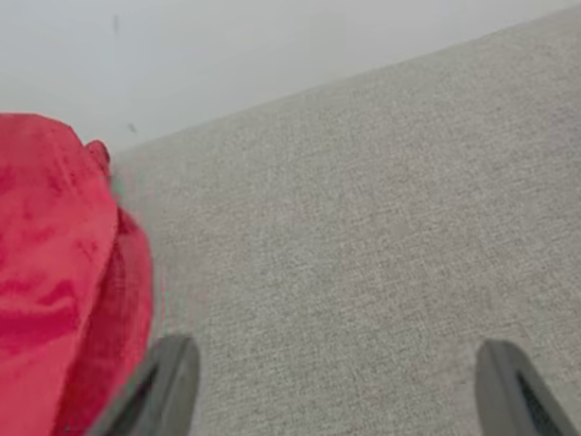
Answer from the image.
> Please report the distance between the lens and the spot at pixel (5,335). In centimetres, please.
~25.8 centimetres
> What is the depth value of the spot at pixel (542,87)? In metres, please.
~0.303 metres
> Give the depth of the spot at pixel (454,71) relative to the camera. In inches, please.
~13.3 inches
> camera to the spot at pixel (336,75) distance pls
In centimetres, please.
~64.9 centimetres
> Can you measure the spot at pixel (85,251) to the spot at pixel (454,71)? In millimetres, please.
~184 millimetres
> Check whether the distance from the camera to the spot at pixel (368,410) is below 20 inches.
yep
